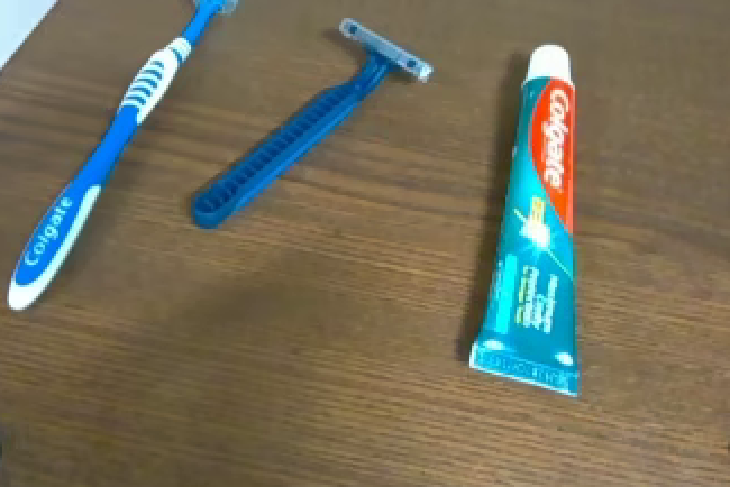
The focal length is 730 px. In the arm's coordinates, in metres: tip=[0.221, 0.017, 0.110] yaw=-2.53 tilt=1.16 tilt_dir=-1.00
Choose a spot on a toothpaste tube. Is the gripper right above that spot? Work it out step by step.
Toothpaste tube: pixel (524, 351)
Where the gripper would land: below the image
Error right in the image ≈ 0.066 m
Error up in the image ≈ 0.068 m
Image right, in the arm's axes = (cos(yaw), sin(yaw)) = (cos(-2.53), sin(-2.53)) = (-0.819, -0.574)
Image up, in the arm's axes = (-sin(yaw), cos(yaw)) = (0.574, -0.819)
Move = error right × image right + error up × image up = 0.066 × (-0.819, -0.574) + 0.068 × (0.574, -0.819) = (-0.015, -0.094) m
Target = tip + move = (0.221, 0.017) + (-0.015, -0.094) = (0.206, -0.077) m
Distance to move = √((-0.015)² + (-0.094)²) = 0.095 m
Lined up (within 0.02 m)? 0.095 ≥ 0.02, so no
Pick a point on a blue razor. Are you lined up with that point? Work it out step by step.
Blue razor: pixel (230, 194)
Where the gripper would land: below the image
Error right in the image ≈ -0.033 m
Error up in the image ≈ 0.127 m
Image right, in the arm's axes = (cos(yaw), sin(yaw)) = (cos(-2.53), sin(-2.53)) = (-0.819, -0.574)
Image up, in the arm's axes = (-sin(yaw), cos(yaw)) = (0.574, -0.819)
Move = error right × image right + error up × image up = -0.033 × (-0.819, -0.574) + 0.127 × (0.574, -0.819) = (0.100, -0.085) m
Target = tip + move = (0.221, 0.017) + (0.100, -0.085) = (0.321, -0.068) m
Distance to move = √(0.100² + (-0.085)²) = 0.131 m
Lined up (within 0.02 m)? 0.131 ≥ 0.02, so no
